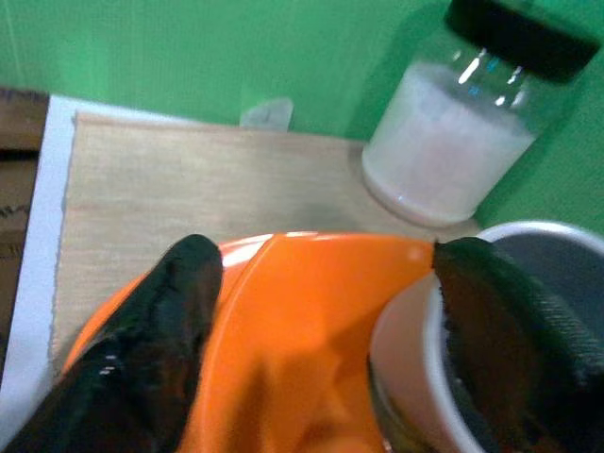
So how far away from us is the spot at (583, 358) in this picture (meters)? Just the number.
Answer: 0.06
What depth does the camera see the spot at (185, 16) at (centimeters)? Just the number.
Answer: 26
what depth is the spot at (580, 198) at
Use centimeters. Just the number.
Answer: 27
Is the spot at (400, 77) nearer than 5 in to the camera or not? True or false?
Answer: false
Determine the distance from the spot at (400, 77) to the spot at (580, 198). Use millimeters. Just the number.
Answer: 165
